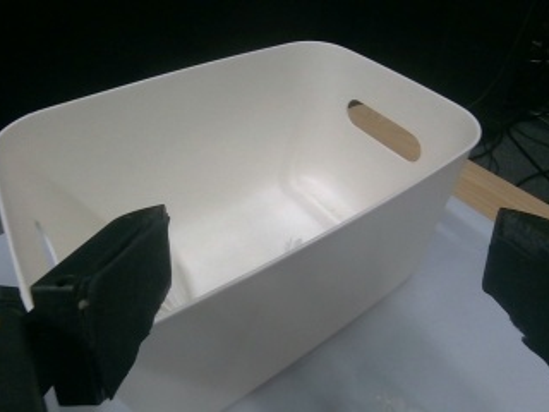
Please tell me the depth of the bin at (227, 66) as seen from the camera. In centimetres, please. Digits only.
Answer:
29.4
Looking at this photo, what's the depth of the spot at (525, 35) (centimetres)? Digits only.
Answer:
111.1
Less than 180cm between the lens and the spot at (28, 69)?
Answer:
Yes
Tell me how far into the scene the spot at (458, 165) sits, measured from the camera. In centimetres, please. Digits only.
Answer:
21.2
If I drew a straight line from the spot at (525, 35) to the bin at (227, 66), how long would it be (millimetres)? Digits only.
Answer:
1226
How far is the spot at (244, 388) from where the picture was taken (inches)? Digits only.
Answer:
9.3
